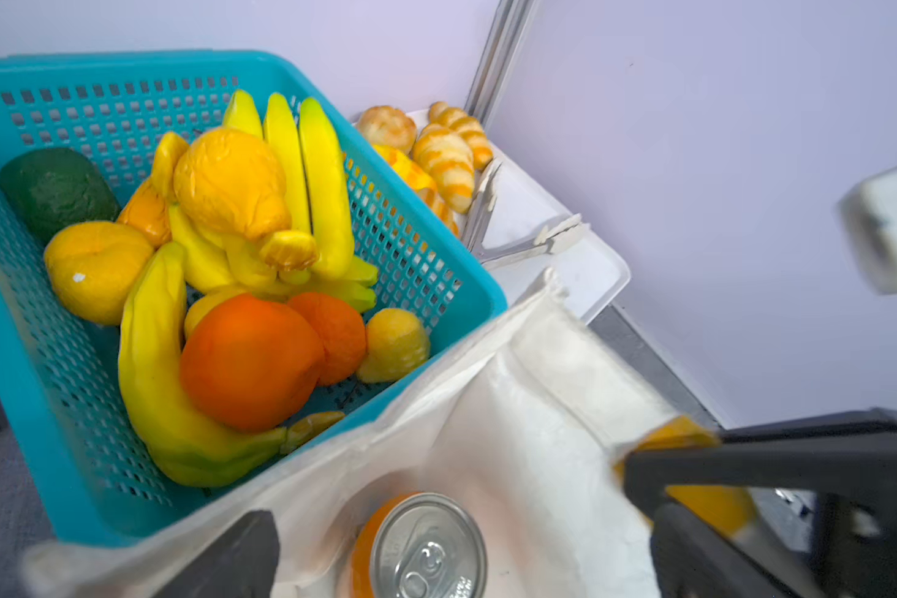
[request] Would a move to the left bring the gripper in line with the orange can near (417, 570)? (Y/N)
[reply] Y
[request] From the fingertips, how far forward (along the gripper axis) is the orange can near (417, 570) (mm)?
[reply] Approximately 50 millimetres.
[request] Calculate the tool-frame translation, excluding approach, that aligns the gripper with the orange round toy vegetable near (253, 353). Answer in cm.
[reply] Go 10.9 centimetres left and 3.9 centimetres down.
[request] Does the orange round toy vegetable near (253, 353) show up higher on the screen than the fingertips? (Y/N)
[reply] Y.
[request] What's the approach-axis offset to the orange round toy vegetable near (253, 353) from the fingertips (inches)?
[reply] 5.2 inches in the pointing direction.
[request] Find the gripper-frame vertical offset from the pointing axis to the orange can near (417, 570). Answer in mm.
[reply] It's 91 millimetres down in the gripper's frame.
